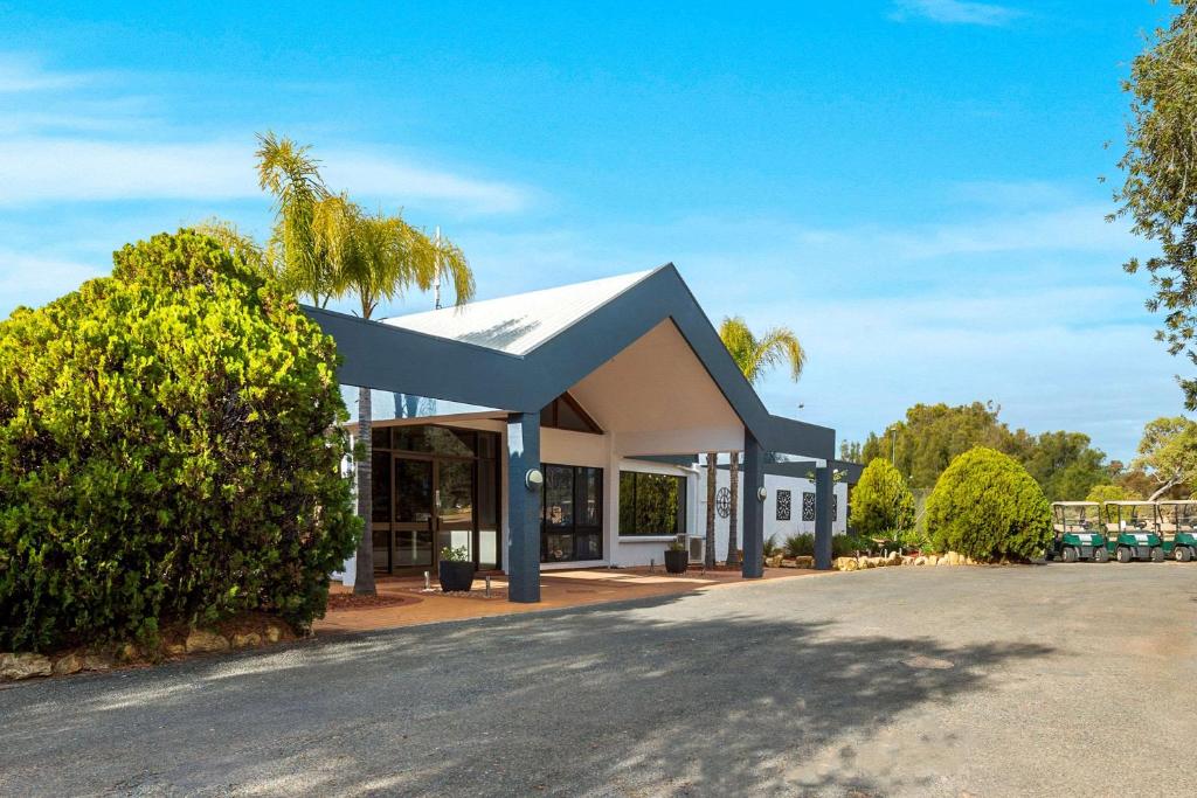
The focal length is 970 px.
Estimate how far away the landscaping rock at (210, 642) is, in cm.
902.3
